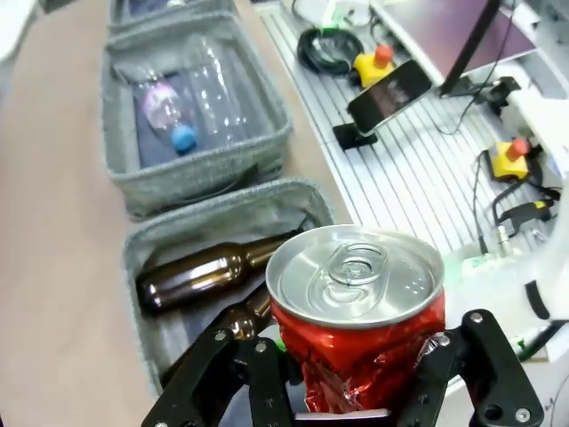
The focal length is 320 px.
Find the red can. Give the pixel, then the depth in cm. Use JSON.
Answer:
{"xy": [359, 326], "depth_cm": 9.8}

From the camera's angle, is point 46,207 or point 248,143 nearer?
point 248,143

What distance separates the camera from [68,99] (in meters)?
0.460

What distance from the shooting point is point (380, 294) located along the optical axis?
0.108 metres

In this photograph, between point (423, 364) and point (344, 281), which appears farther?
point (344, 281)

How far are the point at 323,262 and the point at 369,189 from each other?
0.474m

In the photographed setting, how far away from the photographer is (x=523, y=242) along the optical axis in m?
0.535

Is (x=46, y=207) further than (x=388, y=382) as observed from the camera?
Yes

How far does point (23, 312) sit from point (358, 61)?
0.785 m

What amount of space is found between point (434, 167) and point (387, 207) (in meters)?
0.149

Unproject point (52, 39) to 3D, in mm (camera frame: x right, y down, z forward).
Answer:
(-535, -411, 520)

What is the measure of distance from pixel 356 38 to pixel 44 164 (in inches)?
27.78

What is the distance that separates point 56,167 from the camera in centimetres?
41.3

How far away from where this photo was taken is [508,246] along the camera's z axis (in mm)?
500

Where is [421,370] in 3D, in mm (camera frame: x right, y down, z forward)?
(41, 45, 83)

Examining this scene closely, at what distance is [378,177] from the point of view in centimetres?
58.6

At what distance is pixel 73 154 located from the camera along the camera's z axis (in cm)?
42.3

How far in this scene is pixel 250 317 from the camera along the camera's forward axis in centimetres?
31.4
